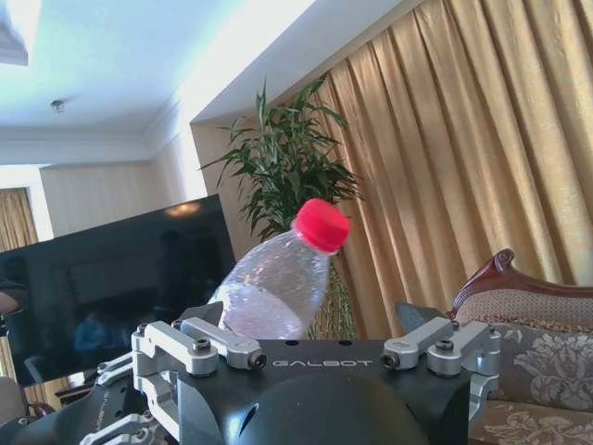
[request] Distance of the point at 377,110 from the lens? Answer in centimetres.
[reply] roughly 248.3 cm
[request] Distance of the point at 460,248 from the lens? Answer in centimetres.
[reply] roughly 223.1 cm
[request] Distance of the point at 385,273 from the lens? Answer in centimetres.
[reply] roughly 262.3 cm
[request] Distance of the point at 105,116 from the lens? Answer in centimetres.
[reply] roughly 281.8 cm
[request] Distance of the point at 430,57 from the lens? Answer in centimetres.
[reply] roughly 217.3 cm
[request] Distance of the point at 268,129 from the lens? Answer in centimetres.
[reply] roughly 228.1 cm
